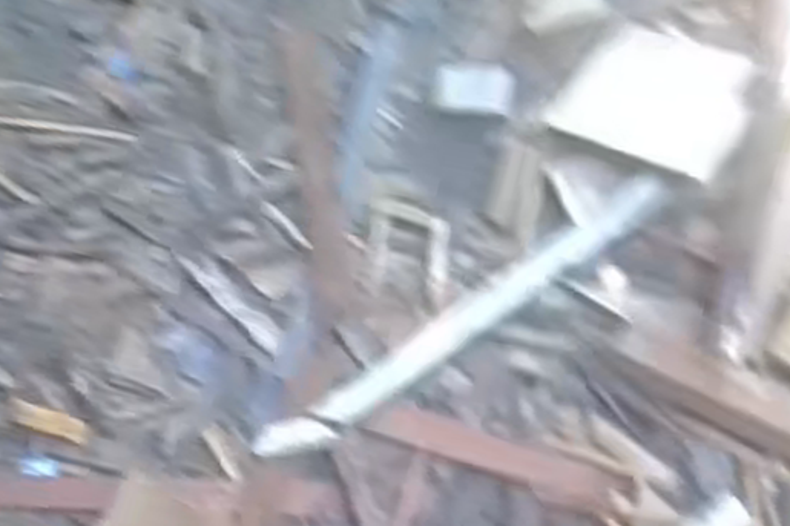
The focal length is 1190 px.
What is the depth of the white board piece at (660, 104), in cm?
170.2
